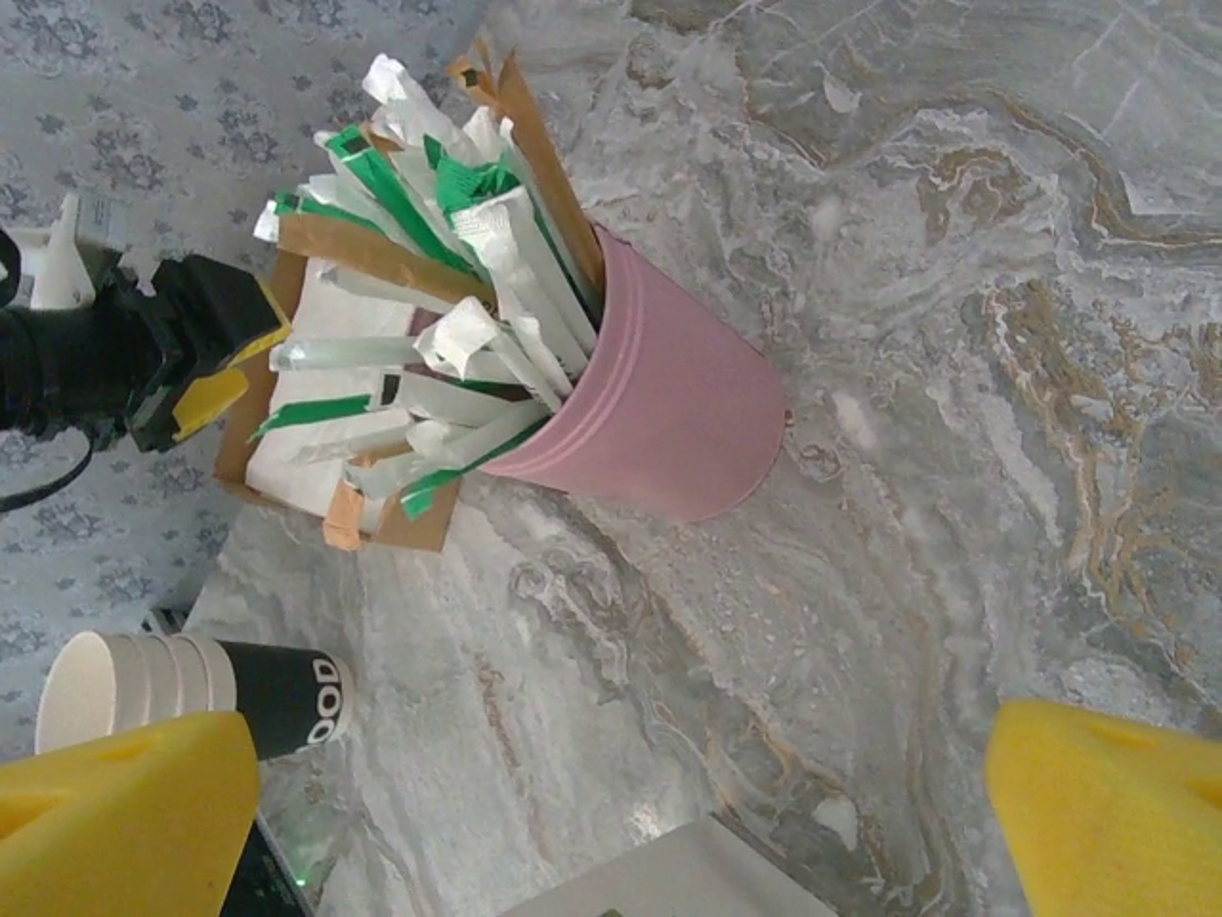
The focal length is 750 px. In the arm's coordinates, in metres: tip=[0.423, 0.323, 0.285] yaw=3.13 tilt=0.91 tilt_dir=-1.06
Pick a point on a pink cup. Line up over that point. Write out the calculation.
Pink cup: pixel (659, 411)
Where the gripper would land: (972, 705)
Error right in the picture ≈ -0.077 m
Error up in the picture ≈ 0.111 m
Picture right, in the arm's axes = (cos(yaw), sin(yaw)) = (cos(3.13), sin(3.13)) = (-1.000, 0.012)
Picture up, in the arm's axes = (-sin(yaw), cos(yaw)) = (-0.012, -1.000)
Move = error right × picture right + error up × picture up = -0.077 × (-1.000, 0.012) + 0.111 × (-0.012, -1.000) = (0.076, -0.112) m
Target = tip + move = (0.423, 0.323) + (0.076, -0.112) = (0.499, 0.211) m
Distance to move = √(0.076² + (-0.112)²) = 0.135 m
Lined up before moving (within 0.02 m)? 0.135 ≥ 0.02, so no
